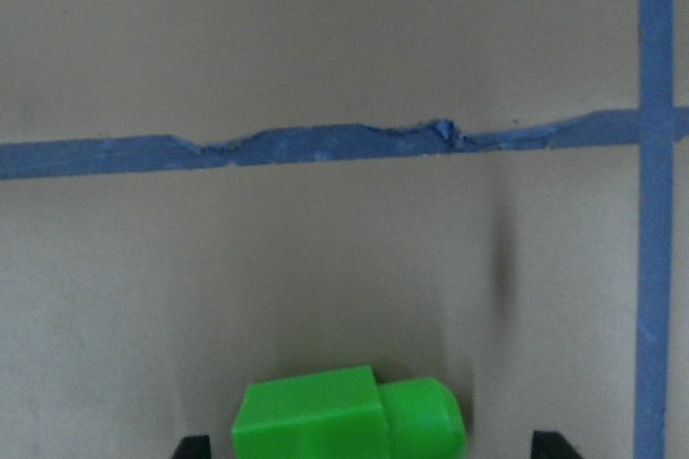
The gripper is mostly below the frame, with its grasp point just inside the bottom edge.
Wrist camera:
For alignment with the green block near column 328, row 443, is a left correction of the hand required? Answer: yes
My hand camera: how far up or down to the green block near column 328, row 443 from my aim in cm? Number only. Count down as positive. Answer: -1.5
